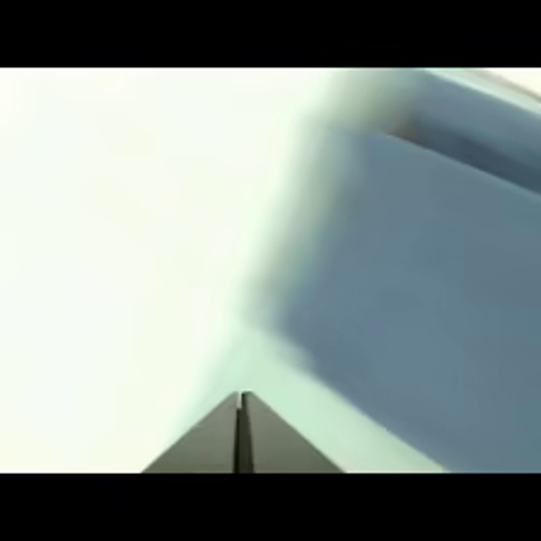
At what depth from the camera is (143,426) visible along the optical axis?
585 millimetres

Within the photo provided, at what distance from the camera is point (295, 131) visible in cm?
44.5

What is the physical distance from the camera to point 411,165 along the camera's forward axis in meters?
0.40

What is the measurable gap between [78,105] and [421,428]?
0.43 metres

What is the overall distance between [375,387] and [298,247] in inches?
5.14

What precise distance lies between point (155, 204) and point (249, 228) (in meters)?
0.10

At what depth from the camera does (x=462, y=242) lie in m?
0.39

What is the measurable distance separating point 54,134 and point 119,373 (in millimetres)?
256

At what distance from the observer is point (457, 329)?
15.75 inches

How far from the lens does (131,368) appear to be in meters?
0.58

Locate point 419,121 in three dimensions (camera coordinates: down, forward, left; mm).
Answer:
(-127, 395, -131)

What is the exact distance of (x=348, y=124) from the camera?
42.1 cm

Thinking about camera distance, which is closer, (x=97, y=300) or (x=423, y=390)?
(x=423, y=390)

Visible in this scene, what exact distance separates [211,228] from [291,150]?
0.335 feet

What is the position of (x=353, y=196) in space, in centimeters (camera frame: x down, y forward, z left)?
(-8.0, 42.8, -9.2)

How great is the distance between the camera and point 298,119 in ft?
1.45

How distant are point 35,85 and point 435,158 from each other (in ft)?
1.33

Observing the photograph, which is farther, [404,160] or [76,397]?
[76,397]

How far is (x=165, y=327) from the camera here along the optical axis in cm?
55.6

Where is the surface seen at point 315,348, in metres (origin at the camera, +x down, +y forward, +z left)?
(0.041, 0.470, -0.068)

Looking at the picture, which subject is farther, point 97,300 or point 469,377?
point 97,300
